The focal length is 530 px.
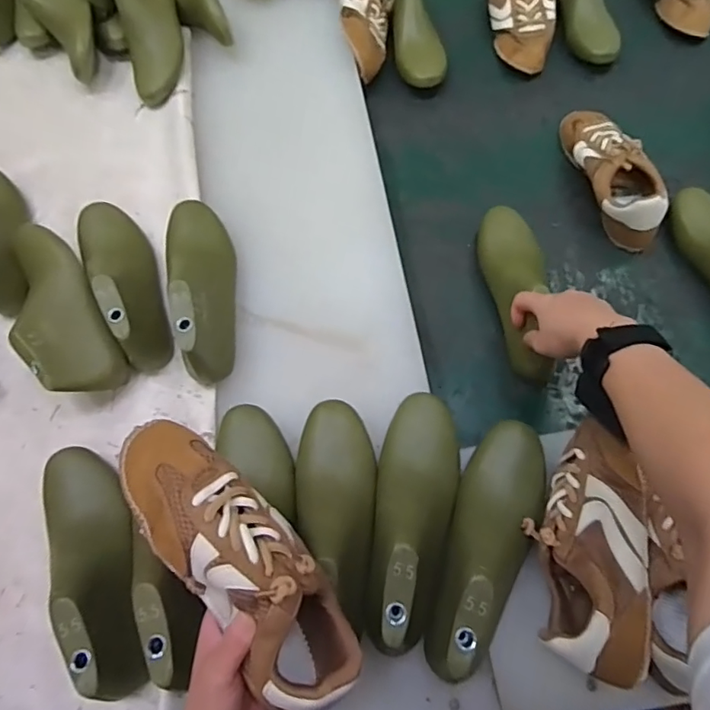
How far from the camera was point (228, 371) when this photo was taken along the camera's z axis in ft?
1.86

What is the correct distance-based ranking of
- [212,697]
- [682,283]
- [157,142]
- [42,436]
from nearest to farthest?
[212,697] → [42,436] → [682,283] → [157,142]

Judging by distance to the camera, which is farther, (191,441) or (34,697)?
(34,697)

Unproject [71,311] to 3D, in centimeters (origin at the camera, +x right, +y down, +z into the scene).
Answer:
(-30.5, -4.6, 57.3)

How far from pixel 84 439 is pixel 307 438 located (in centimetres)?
25.4

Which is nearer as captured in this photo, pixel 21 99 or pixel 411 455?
pixel 411 455

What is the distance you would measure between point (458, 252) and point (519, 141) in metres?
0.21

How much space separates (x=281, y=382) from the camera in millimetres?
575

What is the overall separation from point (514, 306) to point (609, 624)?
0.30 metres

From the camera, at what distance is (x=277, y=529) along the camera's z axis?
1.180ft

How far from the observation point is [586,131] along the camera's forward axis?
692 mm

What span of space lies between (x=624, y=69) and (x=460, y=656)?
84.0 cm

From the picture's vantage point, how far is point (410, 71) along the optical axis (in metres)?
0.78

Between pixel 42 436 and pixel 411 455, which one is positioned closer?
pixel 411 455

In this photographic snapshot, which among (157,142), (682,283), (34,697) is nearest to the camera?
(34,697)

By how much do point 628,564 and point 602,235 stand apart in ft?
1.41

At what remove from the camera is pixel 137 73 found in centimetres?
74.6

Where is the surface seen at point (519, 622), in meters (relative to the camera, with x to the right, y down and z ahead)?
(0.145, 0.236, 0.461)

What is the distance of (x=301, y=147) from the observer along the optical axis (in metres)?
0.71

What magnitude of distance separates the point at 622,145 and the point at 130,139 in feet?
2.14

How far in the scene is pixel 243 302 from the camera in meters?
0.61

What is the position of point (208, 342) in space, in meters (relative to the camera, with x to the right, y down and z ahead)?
(-0.149, -0.013, 0.540)

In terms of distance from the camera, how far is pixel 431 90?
2.621 ft
